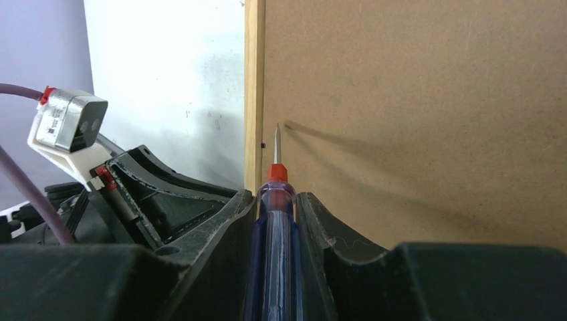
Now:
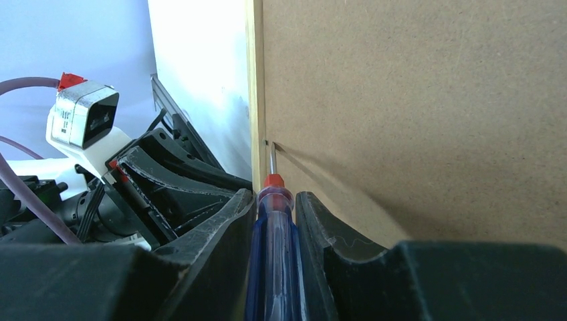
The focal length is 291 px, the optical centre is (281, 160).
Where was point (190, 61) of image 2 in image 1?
[147, 99]
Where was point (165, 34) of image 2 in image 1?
[114, 83]
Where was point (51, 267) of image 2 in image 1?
on the gripper
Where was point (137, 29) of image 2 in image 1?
[77, 85]
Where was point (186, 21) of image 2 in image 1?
[143, 63]
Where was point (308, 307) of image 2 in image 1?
on the gripper
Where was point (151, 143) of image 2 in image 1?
moved
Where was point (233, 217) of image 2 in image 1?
on the gripper
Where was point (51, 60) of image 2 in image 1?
out of view
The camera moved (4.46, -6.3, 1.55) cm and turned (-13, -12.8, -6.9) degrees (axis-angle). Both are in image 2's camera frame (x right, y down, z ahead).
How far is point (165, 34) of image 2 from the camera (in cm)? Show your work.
In image 1: (114, 83)
Lens distortion: small
Without the rotation = (114, 83) rotated by (13, 12.8, 6.9) degrees = (195, 2)
Disparity in y = 2 - 34 = -32 px
Pixels from centre = 2 - 160 = -158 px
Depth = (focal length * move down - pixels from centre * move ahead) / disparity = (291 * (-6.3) - (-158) * 1.55) / (-32) = (-1833.3 - (-244.9)) / (-32) = -1588.4 / (-32) = 49.6 cm
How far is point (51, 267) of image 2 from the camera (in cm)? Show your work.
In image 1: it moves with the camera, so can't triangulate
Estimated depth ≈ 3.1 cm
